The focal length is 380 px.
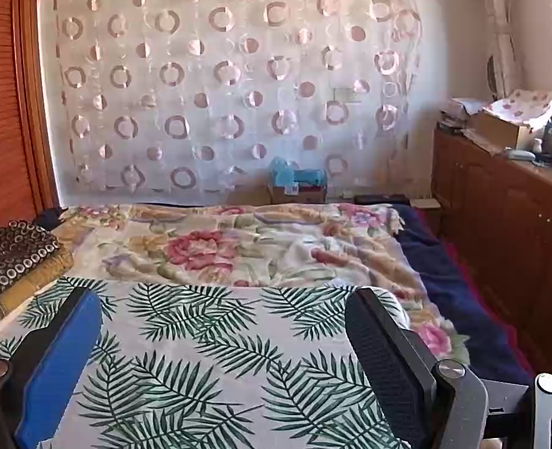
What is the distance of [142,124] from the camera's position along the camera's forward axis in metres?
2.132

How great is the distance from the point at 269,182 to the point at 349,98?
67.4cm

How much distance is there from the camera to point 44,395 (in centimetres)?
7.4

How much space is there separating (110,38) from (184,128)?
0.722 metres

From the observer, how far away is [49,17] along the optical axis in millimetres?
1853

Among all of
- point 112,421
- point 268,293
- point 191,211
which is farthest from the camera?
point 191,211

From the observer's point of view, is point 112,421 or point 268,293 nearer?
point 112,421

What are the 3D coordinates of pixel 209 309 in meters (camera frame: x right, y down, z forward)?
(-0.093, 0.122, 0.537)

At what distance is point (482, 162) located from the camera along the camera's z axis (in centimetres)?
167.8

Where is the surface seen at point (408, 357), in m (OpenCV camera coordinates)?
(0.034, 0.033, 0.089)

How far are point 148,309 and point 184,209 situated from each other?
1055mm

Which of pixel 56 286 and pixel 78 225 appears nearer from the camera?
pixel 56 286

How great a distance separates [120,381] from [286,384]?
0.191 metres

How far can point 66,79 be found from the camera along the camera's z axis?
2.015 m

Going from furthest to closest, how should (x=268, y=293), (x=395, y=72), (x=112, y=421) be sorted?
(x=395, y=72)
(x=268, y=293)
(x=112, y=421)

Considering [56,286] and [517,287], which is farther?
[517,287]

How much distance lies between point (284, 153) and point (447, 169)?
959mm

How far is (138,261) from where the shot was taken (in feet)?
3.811

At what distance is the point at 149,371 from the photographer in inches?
16.42

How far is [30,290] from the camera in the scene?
53.6 centimetres

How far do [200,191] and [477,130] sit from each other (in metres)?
1.623

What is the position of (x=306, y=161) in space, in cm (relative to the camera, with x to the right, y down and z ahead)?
(18.0, -36.4, 222.2)

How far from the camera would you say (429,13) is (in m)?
1.889
